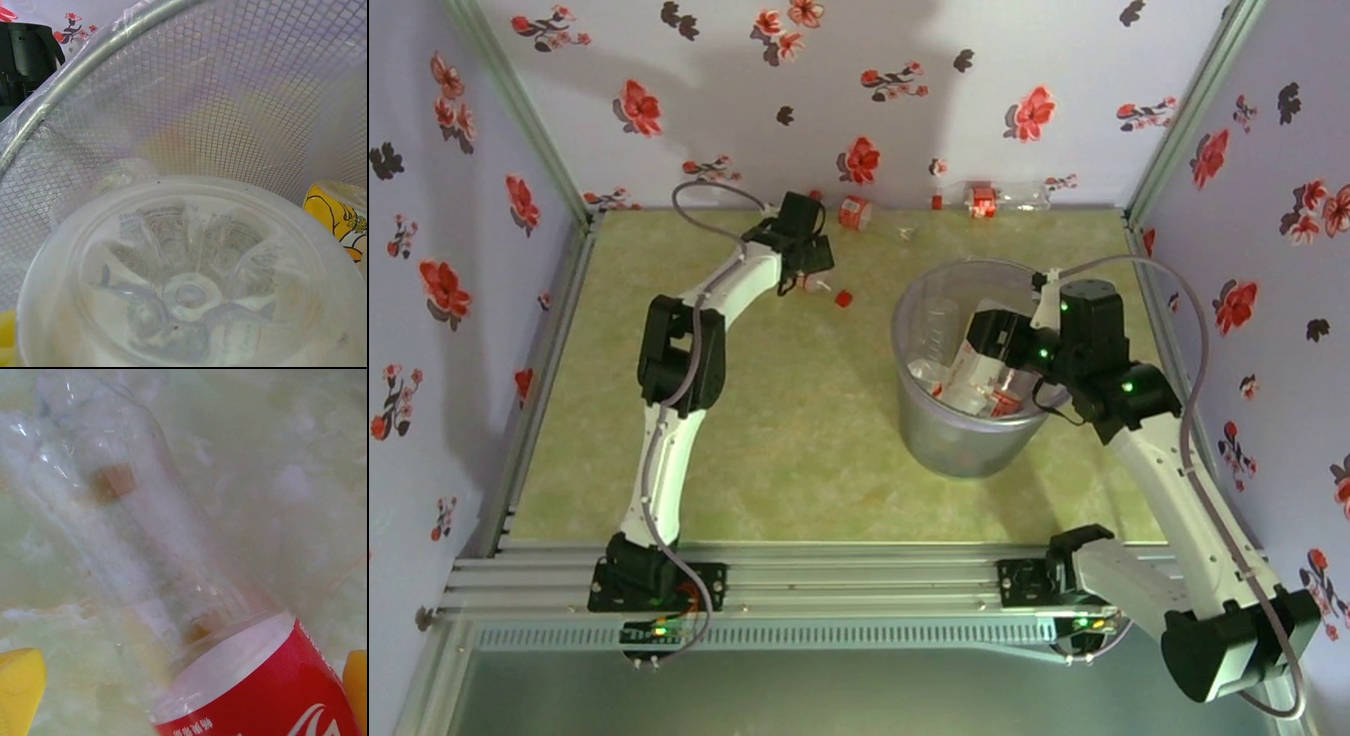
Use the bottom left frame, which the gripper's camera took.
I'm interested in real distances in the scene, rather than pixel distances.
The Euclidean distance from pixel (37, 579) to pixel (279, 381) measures 17 centimetres.
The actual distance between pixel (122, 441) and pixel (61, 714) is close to 13 centimetres.
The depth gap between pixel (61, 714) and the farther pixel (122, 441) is 2 centimetres.
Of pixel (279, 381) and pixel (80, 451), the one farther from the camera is pixel (279, 381).
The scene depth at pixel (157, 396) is 16 centimetres.
